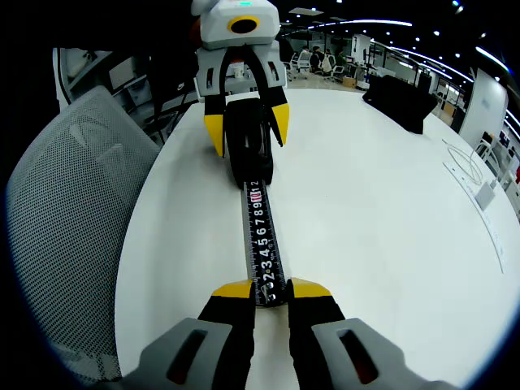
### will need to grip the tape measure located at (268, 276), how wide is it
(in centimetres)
I'd estimate 2.3 cm.

